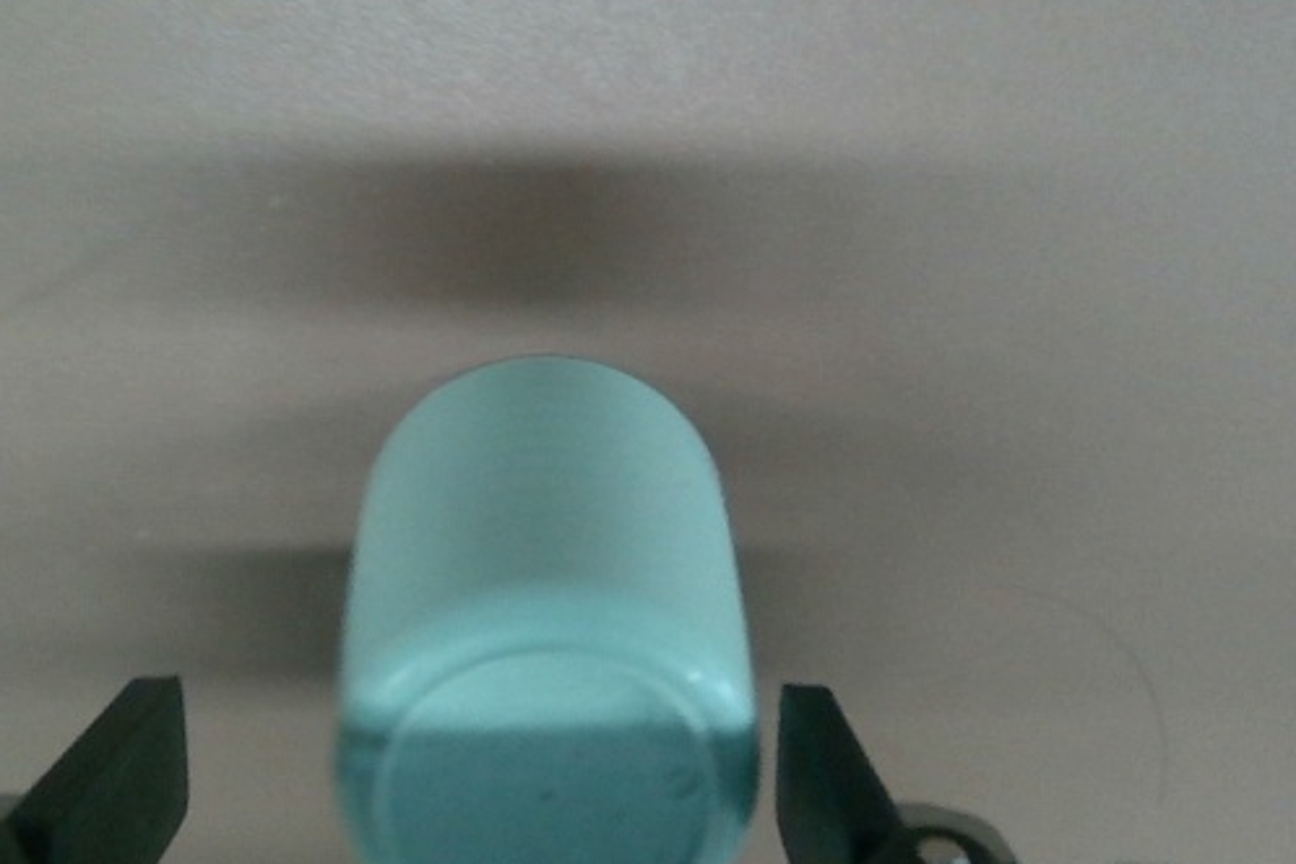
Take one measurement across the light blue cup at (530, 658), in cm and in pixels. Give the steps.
Physical size ≈ 5.3 cm
Endpoints: (344, 658), (748, 658)
Size in the image = 748 - 344 = 404 px
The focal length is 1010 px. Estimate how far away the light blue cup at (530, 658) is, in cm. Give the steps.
Distance from the camera = focal length · physical size / size in the image = 1010 · 5.3 / 404 = 13.2 cm
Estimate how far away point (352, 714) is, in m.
0.125
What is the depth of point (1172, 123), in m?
0.192
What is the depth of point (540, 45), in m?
0.186
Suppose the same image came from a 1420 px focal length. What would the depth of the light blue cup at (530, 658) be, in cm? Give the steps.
Distance from the camera = focal length · physical size / size in the image = 1420 · 5.3 / 404 = 18.6 cm
